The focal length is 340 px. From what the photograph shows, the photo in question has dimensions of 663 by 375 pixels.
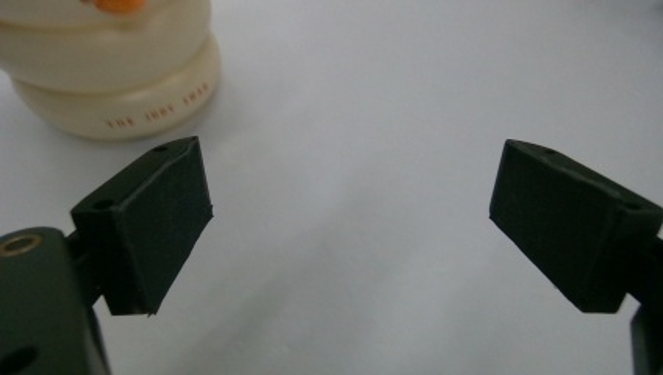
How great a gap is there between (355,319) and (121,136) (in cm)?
14.4

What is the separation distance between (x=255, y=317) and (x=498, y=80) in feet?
0.760

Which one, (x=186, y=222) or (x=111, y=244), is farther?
(x=186, y=222)

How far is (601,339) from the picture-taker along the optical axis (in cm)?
15.8

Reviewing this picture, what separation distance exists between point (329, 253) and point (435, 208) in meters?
0.065

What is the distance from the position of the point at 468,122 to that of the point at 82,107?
8.44 inches

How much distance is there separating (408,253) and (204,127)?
0.135 metres

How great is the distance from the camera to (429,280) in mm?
164

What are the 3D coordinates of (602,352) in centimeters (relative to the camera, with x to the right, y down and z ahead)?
(12.5, 7.6, 15.5)

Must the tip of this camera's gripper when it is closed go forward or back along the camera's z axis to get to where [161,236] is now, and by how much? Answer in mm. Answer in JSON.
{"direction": "back", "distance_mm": 32}

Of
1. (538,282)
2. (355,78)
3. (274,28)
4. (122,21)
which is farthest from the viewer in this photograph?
(274,28)

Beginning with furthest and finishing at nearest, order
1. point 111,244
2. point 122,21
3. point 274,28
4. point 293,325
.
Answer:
point 274,28 → point 293,325 → point 122,21 → point 111,244

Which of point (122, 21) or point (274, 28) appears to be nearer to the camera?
point (122, 21)

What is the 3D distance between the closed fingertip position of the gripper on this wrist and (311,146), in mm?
95

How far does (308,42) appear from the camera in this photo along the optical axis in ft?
0.825

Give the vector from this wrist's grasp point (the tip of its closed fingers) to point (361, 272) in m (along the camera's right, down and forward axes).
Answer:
(0.010, 0.045, 0.055)

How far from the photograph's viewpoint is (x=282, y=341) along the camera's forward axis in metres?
0.143

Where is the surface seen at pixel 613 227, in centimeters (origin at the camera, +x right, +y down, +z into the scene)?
(5.4, 0.8, 6.5)

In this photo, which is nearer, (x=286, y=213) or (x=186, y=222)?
(x=186, y=222)

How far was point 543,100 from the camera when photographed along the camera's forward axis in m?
0.245

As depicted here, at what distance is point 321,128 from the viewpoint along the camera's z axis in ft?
0.680

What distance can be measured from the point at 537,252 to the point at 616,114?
0.781 feet

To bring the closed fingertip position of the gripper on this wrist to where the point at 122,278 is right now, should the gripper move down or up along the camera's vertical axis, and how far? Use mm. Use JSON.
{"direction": "down", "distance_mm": 23}

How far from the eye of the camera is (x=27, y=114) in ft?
0.614

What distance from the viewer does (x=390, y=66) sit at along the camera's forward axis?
247mm

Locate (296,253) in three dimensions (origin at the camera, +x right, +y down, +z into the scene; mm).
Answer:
(-17, 32, 164)

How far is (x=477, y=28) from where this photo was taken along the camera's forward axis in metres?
0.282
